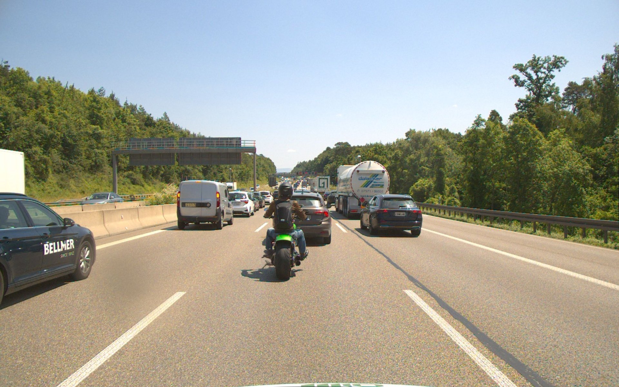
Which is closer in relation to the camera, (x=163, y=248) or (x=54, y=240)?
(x=54, y=240)

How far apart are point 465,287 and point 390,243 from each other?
24.7ft

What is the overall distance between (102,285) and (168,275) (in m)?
1.24

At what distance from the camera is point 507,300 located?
751cm

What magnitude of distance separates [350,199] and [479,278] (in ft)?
70.0

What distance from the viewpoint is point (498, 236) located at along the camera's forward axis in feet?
61.9

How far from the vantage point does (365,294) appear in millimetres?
7826

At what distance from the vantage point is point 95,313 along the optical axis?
635 cm

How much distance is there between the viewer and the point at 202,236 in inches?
683

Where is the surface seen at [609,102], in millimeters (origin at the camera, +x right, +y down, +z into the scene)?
(27631, -7844, 48837)

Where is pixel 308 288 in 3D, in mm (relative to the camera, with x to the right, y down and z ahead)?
(-92, 1486, 8314)

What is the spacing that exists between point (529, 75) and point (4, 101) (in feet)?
220

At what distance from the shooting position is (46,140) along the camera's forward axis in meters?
72.0

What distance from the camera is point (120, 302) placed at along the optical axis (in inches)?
278

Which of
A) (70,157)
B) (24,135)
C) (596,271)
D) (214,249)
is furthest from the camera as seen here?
(70,157)

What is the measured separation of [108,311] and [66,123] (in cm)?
7763

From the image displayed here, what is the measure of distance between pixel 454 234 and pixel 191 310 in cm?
1473

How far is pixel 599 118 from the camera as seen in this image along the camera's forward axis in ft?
172

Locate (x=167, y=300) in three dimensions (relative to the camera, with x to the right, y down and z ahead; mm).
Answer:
(-2027, 1442, 7191)

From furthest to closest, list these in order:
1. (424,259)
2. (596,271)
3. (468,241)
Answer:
(468,241) → (424,259) → (596,271)

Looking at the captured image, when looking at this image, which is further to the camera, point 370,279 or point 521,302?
point 370,279

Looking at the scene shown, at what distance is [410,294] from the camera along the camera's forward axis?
779 centimetres

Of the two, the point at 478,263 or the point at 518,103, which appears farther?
the point at 518,103
